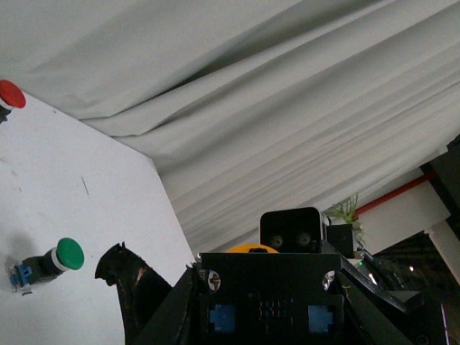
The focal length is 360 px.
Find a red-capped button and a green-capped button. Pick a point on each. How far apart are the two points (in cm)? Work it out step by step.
Red-capped button: pixel (8, 91), depth ≈ 42.7 cm
Green-capped button: pixel (69, 251), depth ≈ 39.2 cm
Offset in the image plane ≈ 20.6 cm
Depth offset = 42.7 - 39.2 = 3.5 cm
Distance = √(offset in the image plane² + depth offset²) = √(20.6² + 3.5²) = 20.9 cm
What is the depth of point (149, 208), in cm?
84.4
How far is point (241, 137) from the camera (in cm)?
105.2
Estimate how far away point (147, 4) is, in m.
0.508
